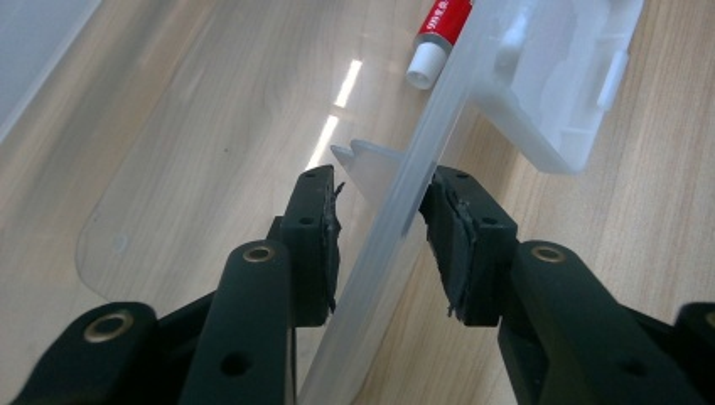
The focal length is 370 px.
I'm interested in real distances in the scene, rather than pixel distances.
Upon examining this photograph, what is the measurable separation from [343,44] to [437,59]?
2.37 inches

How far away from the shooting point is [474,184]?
0.301ft

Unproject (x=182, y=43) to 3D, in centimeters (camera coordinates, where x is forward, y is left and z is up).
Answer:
(22.5, 10.8, 9.9)

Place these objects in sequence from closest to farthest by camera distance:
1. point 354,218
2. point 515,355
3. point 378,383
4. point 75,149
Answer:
1. point 515,355
2. point 378,383
3. point 354,218
4. point 75,149

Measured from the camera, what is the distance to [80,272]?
19.7 cm

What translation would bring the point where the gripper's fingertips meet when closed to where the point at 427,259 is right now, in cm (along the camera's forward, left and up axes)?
(5.1, -2.1, -2.3)

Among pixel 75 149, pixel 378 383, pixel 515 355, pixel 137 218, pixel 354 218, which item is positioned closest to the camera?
pixel 515 355

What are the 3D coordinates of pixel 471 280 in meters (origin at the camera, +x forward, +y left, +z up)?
(0.076, -0.024, -0.016)

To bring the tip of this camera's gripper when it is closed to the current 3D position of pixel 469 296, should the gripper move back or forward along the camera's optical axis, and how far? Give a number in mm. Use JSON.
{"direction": "back", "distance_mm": 34}

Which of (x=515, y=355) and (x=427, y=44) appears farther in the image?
(x=427, y=44)

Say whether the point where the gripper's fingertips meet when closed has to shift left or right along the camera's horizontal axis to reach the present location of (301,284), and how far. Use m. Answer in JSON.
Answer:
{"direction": "left", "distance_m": 0.022}

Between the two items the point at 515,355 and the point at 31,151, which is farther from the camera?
the point at 31,151

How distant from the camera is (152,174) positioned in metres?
0.204

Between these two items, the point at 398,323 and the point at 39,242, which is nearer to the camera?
the point at 398,323

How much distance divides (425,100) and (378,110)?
0.024 metres

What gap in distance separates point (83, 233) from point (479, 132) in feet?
0.719

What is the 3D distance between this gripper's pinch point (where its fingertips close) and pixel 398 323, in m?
0.068

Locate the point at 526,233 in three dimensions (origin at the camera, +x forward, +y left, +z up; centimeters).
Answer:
(15.7, -7.3, -1.3)

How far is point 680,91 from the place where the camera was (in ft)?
0.523

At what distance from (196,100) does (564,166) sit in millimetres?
193

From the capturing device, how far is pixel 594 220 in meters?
0.153

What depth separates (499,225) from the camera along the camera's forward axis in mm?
73

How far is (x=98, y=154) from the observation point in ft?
0.707

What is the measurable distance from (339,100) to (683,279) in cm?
16.8

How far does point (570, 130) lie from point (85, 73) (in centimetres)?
27.8

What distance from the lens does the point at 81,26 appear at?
0.811 ft

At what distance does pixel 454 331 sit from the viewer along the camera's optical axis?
152 millimetres
